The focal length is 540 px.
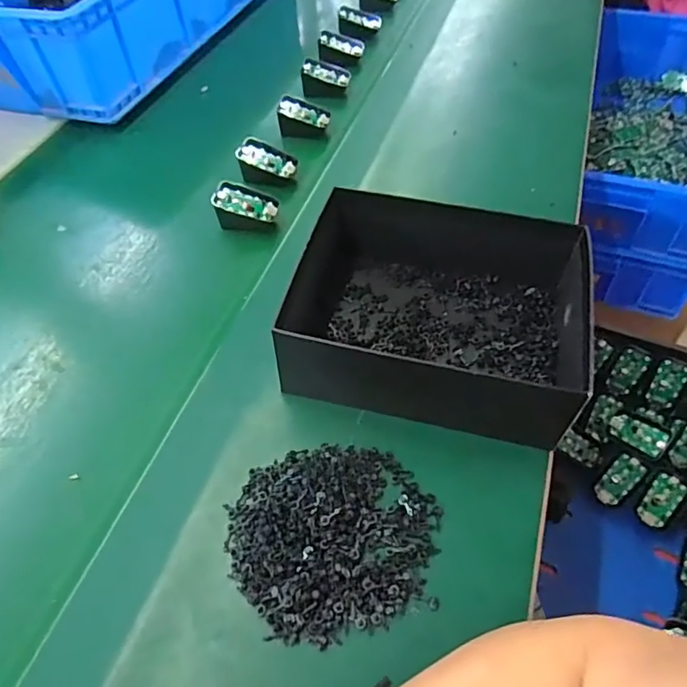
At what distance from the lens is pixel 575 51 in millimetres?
803

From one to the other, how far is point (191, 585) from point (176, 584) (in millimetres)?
11

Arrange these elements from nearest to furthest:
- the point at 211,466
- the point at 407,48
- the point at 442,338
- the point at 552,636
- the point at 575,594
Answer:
1. the point at 552,636
2. the point at 211,466
3. the point at 442,338
4. the point at 575,594
5. the point at 407,48

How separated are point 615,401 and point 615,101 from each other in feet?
2.556

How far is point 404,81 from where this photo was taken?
2.579ft

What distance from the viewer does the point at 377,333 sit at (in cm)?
50.0

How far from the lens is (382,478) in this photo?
418mm

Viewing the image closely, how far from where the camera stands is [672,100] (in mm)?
1101

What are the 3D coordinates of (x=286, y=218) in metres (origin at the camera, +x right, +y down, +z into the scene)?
(-0.066, -0.143, 0.626)

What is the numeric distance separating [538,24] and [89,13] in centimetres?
65.5

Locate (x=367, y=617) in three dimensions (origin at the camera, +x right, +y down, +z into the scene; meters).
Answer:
(0.016, 0.181, 0.360)

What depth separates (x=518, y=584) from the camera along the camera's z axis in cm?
37.5

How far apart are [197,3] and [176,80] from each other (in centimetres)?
12.8

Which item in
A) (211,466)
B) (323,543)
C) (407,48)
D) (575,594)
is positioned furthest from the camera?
(407,48)

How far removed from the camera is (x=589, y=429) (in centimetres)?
68.7

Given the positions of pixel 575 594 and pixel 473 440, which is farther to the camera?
pixel 575 594

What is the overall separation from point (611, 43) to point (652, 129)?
15.37 inches

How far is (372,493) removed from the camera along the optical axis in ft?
1.340

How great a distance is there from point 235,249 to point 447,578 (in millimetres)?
414

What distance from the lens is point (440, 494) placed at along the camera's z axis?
0.414 metres

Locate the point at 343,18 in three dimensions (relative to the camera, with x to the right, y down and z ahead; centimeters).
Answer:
(-0.1, -50.5, 84.7)

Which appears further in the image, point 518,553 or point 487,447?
point 487,447

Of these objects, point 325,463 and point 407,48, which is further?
point 407,48
